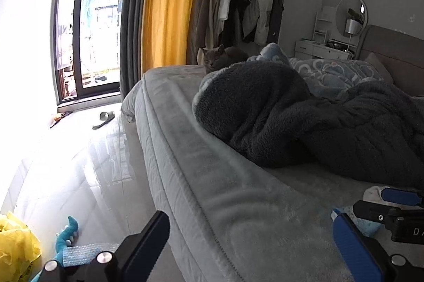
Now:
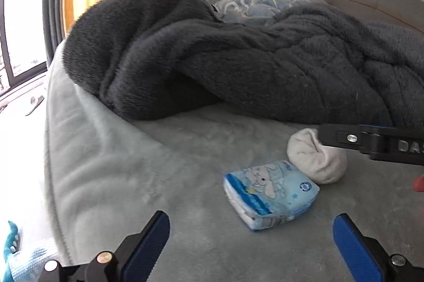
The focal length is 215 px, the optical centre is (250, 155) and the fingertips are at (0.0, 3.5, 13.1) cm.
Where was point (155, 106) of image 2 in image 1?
[278, 158]
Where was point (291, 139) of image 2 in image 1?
[366, 192]
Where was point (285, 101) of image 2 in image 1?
[362, 166]
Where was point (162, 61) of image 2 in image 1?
[294, 132]
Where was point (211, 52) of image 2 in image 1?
[324, 130]
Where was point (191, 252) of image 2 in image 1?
[319, 248]
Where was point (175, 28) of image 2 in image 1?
[303, 110]
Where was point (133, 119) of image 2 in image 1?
[263, 165]
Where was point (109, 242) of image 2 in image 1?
[266, 242]
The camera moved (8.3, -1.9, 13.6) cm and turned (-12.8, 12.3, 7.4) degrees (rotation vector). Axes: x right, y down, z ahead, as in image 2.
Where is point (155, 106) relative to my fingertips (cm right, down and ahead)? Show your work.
Same point in image 1: (278, 158)
Lens distortion: too large to triangulate
Depth by eye ≈ 23.7 cm
Right of the camera ≈ -11.5 cm
Down from the camera ≈ -6.0 cm
Offset = (right, down, depth) − fingertips = (-11.5, -6.0, 23.7) − (0.0, 3.5, 13.1) = (-11.5, -9.5, 10.6) cm
Would the fingertips close on that exact spot? no
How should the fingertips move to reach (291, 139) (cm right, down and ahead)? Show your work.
Same point in image 1: (366, 192)
Lens distortion: too large to triangulate
Depth by eye ≈ 23.5 cm
Right of the camera = (x − centre x) × depth / focal length = (291 − 250) × 23.5 / 215 = 4.5 cm
Down from the camera = (y − centre y) × depth / focal length = (139 − 155) × 23.5 / 215 = -1.7 cm
Offset = (right, down, depth) − fingertips = (4.5, -1.7, 23.5) − (0.0, 3.5, 13.1) = (4.5, -5.2, 10.4) cm
Would the fingertips close on that exact spot? no
